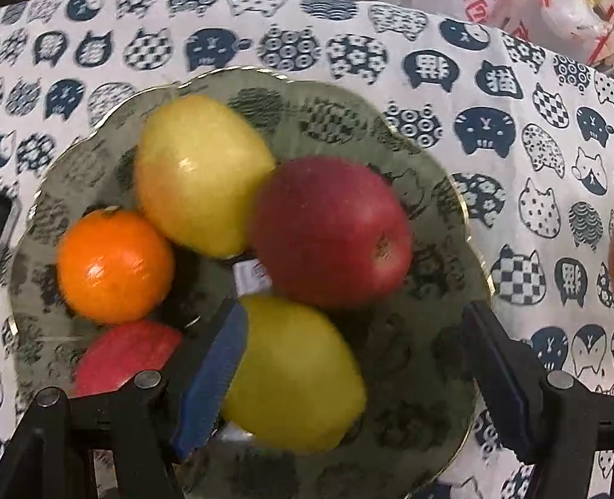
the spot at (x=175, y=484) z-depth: 5.7 cm
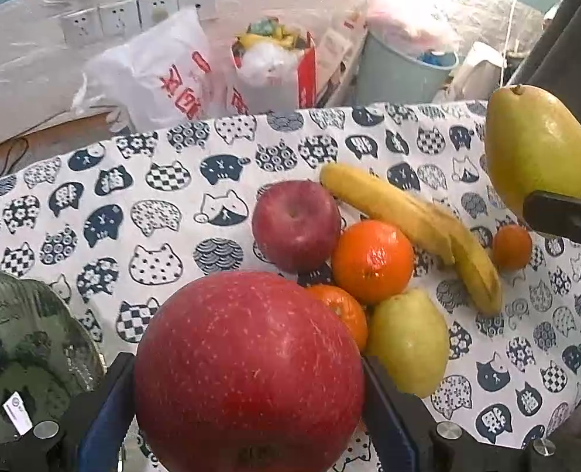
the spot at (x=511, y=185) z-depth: 13.9 cm
